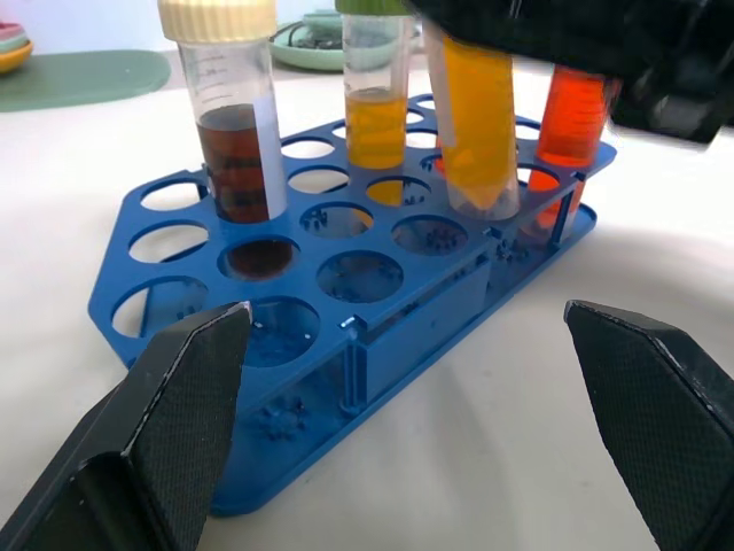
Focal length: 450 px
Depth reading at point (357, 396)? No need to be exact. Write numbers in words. one hundred forty-nine millimetres
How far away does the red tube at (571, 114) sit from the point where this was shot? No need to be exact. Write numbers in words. two hundred five millimetres
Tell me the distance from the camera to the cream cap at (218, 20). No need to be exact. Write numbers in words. one hundred twenty-seven millimetres
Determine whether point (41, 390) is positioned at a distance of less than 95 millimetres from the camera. nope
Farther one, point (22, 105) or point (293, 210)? point (22, 105)
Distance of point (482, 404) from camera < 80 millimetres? nope
